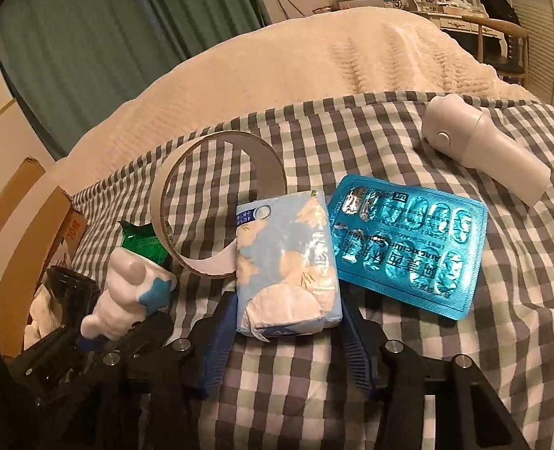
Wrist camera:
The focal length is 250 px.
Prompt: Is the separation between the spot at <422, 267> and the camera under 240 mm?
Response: Yes.

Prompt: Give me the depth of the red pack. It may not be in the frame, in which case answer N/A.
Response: N/A

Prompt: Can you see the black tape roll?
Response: No.

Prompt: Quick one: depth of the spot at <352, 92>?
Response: Its depth is about 220 mm.

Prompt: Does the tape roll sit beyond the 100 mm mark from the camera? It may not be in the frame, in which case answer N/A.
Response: Yes.

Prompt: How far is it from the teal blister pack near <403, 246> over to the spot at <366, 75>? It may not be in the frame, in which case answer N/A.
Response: 210 mm or so.

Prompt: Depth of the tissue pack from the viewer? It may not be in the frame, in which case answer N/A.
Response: I'd estimate 109 mm.

